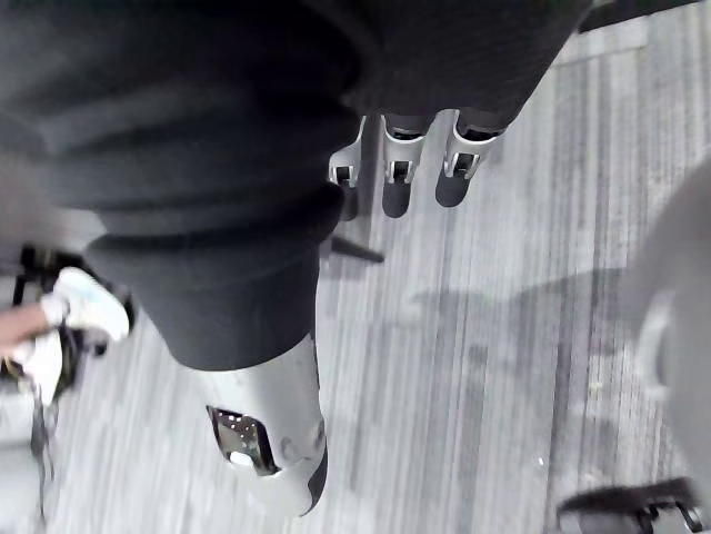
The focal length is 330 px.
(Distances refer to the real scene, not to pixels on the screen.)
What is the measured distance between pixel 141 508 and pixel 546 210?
1.40 m

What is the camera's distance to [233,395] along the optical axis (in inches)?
2.38

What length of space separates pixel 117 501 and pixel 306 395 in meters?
1.52

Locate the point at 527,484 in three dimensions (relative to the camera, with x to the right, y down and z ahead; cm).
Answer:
(29.1, 33.1, 54.5)

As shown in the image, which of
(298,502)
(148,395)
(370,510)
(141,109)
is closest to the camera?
(141,109)

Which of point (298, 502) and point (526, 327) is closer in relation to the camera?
point (298, 502)

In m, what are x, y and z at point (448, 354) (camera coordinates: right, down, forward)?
(0.192, 0.141, 0.642)

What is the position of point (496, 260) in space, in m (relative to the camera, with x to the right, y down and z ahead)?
(0.273, -0.036, 0.619)

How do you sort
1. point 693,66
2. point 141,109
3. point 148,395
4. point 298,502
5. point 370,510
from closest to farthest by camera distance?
point 141,109, point 298,502, point 693,66, point 370,510, point 148,395

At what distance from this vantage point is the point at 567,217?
1.871 ft

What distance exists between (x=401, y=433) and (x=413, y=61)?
707 mm

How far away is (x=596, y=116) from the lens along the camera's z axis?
22.31 inches

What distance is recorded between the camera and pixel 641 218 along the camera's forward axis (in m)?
0.52

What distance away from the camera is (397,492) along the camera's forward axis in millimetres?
653

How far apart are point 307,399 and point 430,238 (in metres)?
0.66

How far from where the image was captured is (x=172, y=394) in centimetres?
106.3

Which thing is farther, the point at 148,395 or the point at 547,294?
the point at 148,395

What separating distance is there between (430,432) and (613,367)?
1.043 ft

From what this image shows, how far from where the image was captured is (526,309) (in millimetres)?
583

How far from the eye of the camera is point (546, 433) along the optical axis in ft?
1.78

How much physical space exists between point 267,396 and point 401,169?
10.9 cm

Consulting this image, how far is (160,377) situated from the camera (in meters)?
1.11

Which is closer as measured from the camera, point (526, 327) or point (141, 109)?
point (141, 109)
